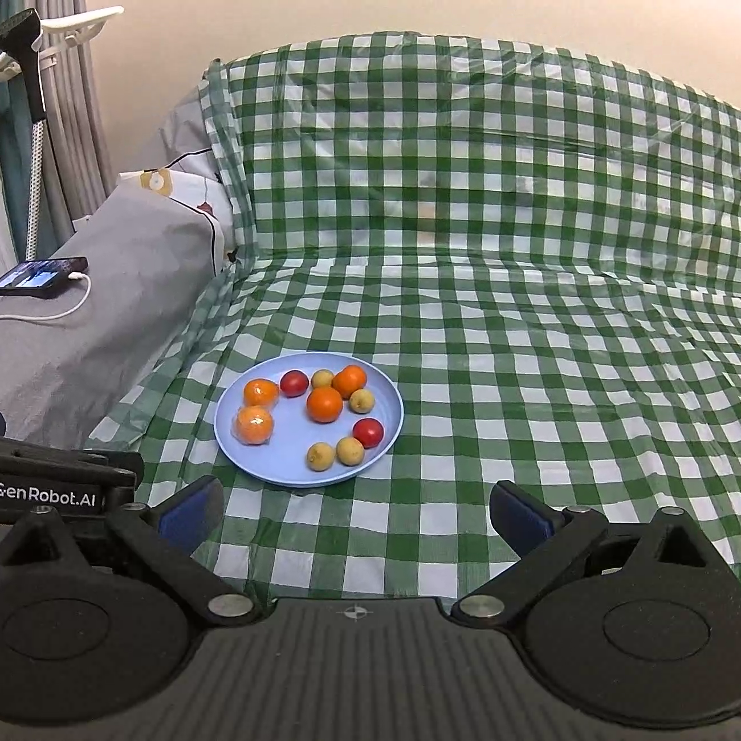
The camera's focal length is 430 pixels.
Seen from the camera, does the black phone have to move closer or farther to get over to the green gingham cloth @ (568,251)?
Farther.
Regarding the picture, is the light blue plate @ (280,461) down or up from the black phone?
Down.
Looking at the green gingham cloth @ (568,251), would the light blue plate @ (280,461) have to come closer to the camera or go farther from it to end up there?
Farther.
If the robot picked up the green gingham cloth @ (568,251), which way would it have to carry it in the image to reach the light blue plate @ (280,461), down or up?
Down.
